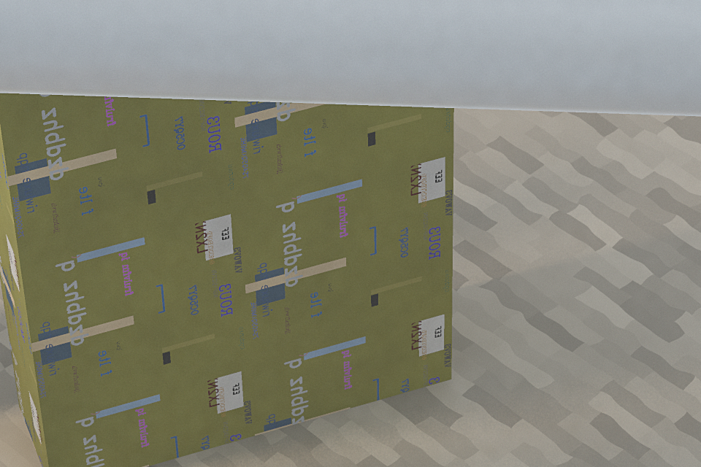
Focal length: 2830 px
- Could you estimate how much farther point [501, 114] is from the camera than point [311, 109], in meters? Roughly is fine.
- 0.3 m
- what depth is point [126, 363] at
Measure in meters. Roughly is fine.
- 1.3 m
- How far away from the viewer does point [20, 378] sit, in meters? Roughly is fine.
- 1.4 m
